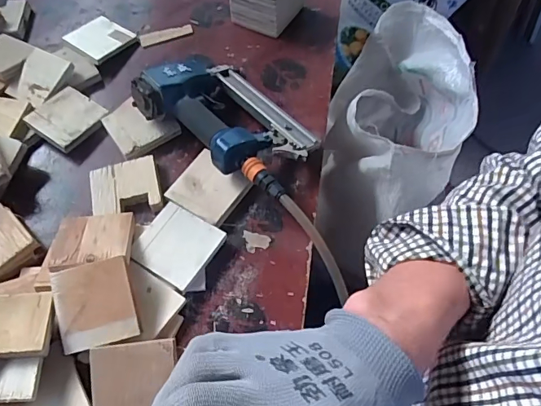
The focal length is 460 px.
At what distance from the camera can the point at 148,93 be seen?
59.6 cm

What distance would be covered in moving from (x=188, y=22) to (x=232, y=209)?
1.237 feet

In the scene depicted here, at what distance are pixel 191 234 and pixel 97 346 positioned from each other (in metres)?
0.17

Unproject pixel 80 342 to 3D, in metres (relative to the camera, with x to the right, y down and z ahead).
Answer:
(-0.205, 0.150, 0.476)

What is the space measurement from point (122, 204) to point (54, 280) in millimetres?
143

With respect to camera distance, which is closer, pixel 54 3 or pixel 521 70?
pixel 54 3

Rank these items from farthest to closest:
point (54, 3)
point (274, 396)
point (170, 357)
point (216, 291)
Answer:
point (54, 3)
point (216, 291)
point (170, 357)
point (274, 396)

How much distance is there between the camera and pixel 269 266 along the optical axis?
55.9 centimetres

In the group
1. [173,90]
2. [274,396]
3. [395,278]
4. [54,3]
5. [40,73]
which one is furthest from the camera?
[54,3]

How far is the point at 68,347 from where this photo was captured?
0.48 metres

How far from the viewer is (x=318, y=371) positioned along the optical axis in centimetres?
24.2

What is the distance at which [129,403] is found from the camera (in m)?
0.46

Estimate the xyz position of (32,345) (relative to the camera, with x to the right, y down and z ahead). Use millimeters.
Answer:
(-245, 147, 453)

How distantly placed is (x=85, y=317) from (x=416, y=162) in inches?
16.46

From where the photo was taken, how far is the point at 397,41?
0.86 meters

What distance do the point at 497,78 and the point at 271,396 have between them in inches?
66.07

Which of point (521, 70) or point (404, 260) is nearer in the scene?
point (404, 260)

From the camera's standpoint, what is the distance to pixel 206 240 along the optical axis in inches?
21.94

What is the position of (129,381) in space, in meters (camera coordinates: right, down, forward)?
(-0.147, 0.187, 0.464)

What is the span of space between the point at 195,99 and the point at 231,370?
18.03 inches

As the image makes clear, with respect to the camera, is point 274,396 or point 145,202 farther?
point 145,202

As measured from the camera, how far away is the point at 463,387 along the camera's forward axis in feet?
0.98

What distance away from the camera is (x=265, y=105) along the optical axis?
25.65 inches
